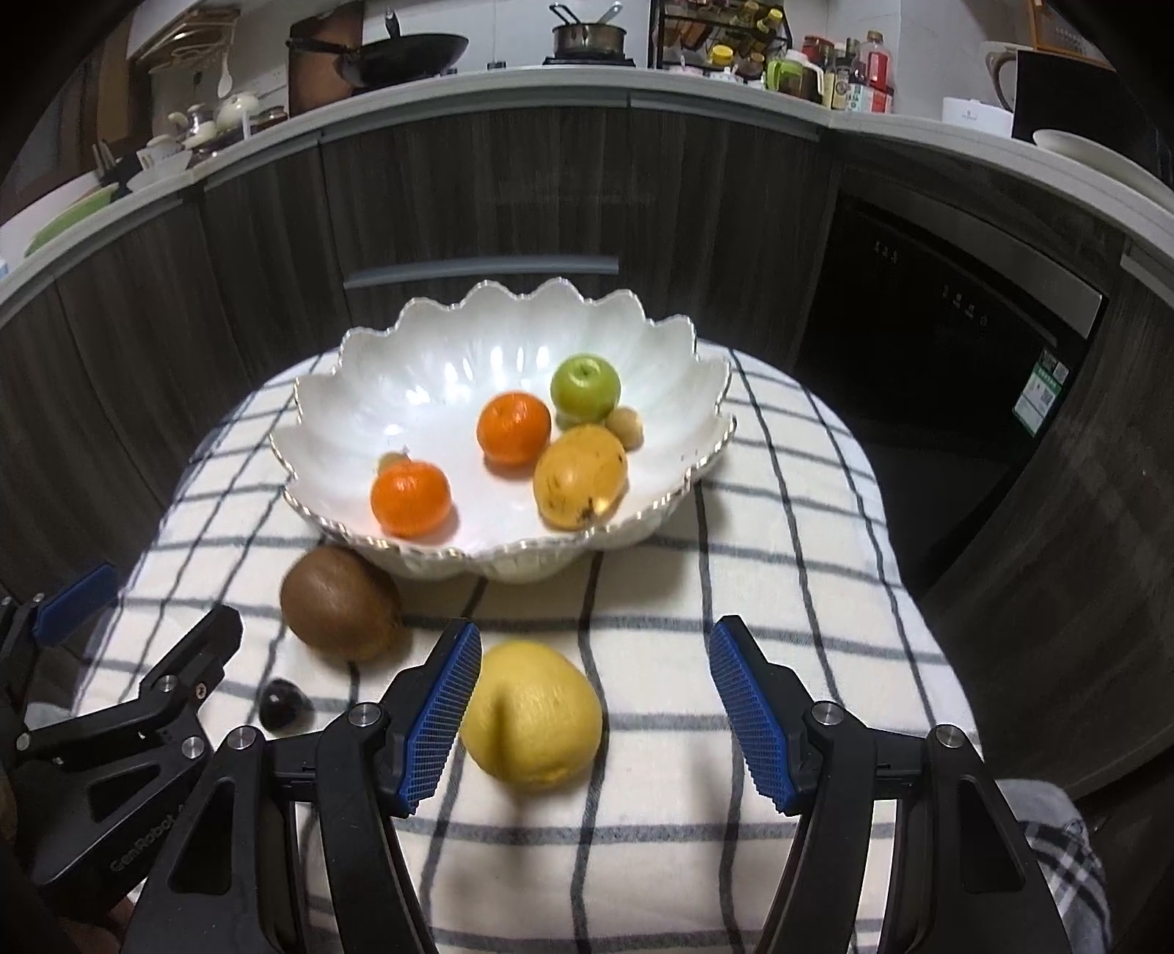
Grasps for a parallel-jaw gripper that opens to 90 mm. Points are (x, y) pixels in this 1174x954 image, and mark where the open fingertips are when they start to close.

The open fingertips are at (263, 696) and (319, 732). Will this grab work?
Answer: Yes

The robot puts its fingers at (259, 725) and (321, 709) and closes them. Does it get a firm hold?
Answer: Yes

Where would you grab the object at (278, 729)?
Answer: [[272, 752], [299, 670]]

